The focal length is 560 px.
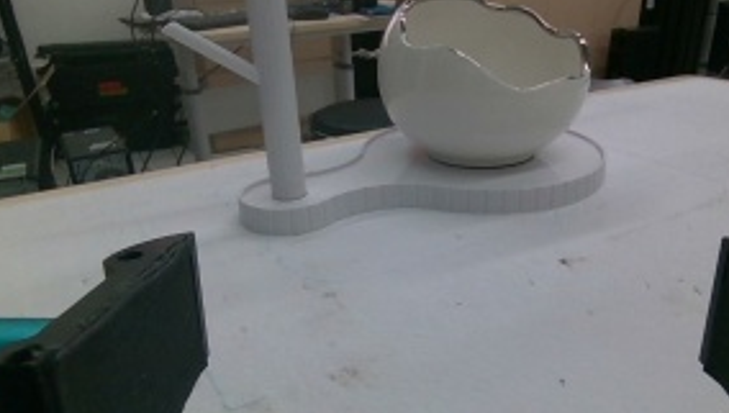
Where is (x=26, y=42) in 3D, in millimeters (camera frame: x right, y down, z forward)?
(-1500, -731, 2602)

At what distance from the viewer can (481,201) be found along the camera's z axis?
322 millimetres

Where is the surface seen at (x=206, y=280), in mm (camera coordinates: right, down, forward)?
(-75, 36, 269)

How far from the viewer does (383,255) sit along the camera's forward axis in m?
0.283

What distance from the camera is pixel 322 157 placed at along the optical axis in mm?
391

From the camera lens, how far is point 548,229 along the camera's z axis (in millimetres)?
300

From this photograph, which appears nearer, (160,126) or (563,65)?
(563,65)

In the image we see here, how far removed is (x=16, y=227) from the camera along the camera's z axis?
34.1cm

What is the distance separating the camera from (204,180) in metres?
0.396

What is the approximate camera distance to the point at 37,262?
0.968 ft

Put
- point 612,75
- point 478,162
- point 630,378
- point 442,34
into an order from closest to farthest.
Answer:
point 630,378, point 478,162, point 442,34, point 612,75

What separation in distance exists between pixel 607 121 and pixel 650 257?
267 millimetres

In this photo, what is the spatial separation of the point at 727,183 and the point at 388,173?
0.222 m

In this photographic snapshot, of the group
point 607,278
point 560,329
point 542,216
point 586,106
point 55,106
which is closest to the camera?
point 560,329

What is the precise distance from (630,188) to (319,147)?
9.90 inches

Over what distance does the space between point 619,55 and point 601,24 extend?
19.1 centimetres

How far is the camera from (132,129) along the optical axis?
7.960 ft

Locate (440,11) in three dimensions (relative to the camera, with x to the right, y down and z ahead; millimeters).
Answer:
(52, -132, 379)

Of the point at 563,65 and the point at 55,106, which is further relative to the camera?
the point at 55,106

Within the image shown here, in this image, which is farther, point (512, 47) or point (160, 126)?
point (160, 126)

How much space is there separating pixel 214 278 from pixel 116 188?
0.529 ft

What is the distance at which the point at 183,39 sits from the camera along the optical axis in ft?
0.909

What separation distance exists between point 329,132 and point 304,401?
1095 millimetres
